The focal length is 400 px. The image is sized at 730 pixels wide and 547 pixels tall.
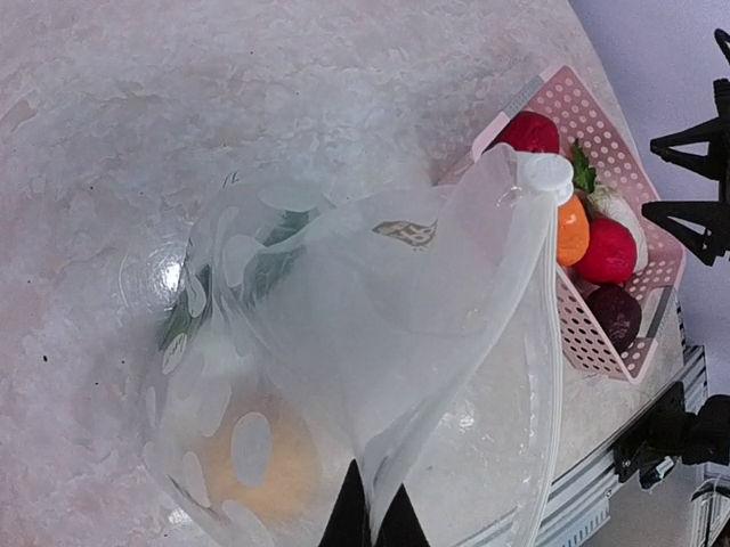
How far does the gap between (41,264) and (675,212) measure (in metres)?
0.501

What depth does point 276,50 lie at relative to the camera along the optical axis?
334mm

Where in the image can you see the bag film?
(376, 331)

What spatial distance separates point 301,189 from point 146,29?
0.743ft

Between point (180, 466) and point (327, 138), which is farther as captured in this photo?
point (327, 138)

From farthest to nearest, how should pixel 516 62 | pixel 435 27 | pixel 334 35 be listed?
pixel 516 62, pixel 435 27, pixel 334 35

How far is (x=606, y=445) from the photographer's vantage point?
0.423m

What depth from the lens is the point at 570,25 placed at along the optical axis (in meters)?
0.505

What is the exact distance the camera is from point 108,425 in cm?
25.3

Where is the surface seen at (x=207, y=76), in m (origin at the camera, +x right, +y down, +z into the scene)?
(-0.141, -0.175, 0.309)

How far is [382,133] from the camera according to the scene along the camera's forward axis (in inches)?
14.15

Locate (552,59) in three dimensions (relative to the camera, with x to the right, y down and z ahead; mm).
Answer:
(261, -301, 468)

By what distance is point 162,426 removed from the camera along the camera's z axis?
0.870 feet

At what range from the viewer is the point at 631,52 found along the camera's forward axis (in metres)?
0.512

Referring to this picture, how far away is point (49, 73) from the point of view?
0.257m

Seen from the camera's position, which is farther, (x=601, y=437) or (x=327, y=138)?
(x=601, y=437)

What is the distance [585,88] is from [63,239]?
1.698 ft

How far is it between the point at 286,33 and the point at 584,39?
0.490 metres

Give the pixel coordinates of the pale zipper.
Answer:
(551, 342)
